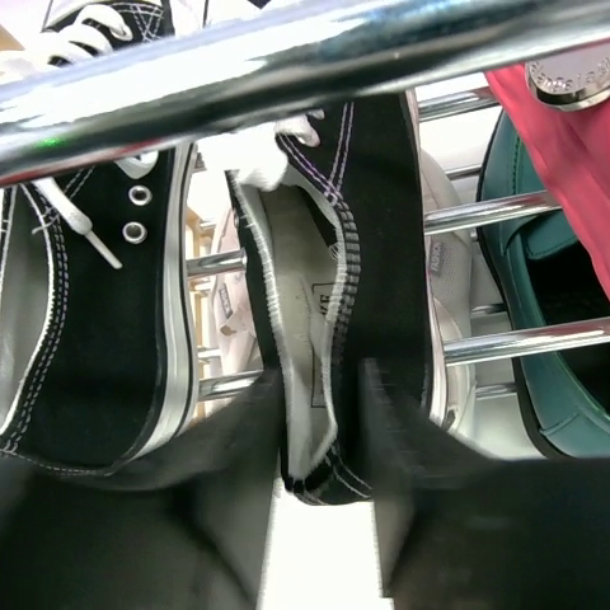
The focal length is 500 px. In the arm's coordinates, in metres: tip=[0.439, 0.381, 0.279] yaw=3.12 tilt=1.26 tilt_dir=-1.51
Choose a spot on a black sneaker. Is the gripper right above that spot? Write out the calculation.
Black sneaker: pixel (88, 384)
Where the gripper would land: (323, 373)
Error right in the image ≈ -0.077 m
Error up in the image ≈ 0.000 m
Image right, in the arm's axes = (cos(yaw), sin(yaw)) = (cos(3.12), sin(3.12)) = (-1.000, 0.022)
Image up, in the arm's axes = (-sin(yaw), cos(yaw)) = (-0.022, -1.000)
Move = error right × image right + error up × image up = -0.077 × (-1.000, 0.022) + 0.000 × (-0.022, -1.000) = (0.077, -0.002) m
Goal = tip + move = (0.439, 0.381) + (0.077, -0.002) = (0.516, 0.379) m
Distance to move = √(0.077² + (-0.002)²) = 0.077 m
Lined up (within 0.02 m)? 0.077 ≥ 0.02, so no
